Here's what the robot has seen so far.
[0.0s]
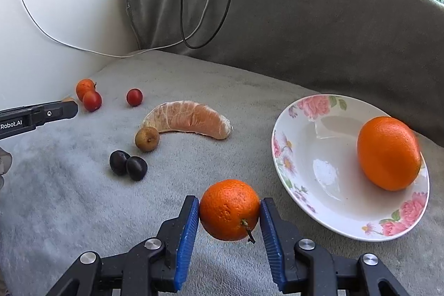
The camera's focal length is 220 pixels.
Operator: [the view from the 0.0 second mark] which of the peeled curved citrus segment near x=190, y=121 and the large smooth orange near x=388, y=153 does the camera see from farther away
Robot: the peeled curved citrus segment
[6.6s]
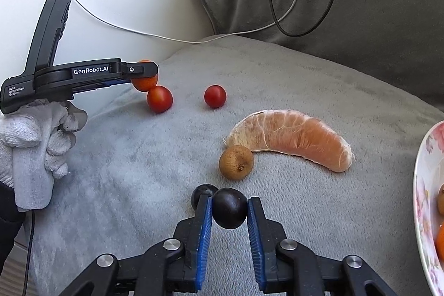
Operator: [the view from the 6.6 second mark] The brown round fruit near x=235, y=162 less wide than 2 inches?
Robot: yes
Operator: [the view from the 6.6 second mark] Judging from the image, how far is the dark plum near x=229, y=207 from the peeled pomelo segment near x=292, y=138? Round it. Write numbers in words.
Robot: four inches
